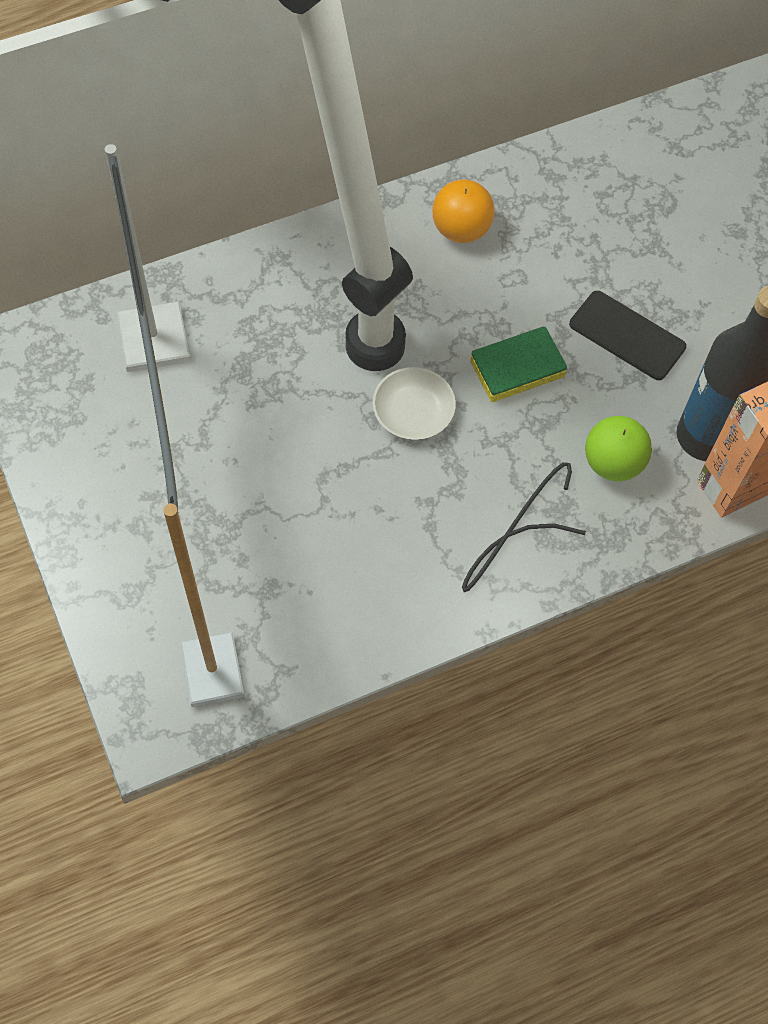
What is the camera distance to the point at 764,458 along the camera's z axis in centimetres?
158.3

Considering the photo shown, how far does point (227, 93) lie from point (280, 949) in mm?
1346

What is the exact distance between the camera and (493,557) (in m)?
1.671

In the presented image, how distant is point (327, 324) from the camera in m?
1.811

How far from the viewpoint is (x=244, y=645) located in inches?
63.85

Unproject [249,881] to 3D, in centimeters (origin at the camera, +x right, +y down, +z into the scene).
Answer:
(-22.4, 61.6, 235.4)

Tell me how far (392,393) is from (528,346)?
0.182 m

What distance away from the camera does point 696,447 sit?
171.9 centimetres

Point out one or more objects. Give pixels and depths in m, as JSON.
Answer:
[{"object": "bowl", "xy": [414, 403], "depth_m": 1.760}]

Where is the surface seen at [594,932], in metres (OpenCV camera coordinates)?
(0.347, 0.694, 2.332)

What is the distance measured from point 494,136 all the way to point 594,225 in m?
0.332

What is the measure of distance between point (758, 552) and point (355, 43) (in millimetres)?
1283

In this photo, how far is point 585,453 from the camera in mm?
1703

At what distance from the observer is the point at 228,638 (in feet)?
5.279

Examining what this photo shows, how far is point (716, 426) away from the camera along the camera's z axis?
65.41 inches

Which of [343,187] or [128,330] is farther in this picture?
[128,330]

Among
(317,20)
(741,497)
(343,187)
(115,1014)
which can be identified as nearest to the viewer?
(317,20)

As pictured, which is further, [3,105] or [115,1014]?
[115,1014]
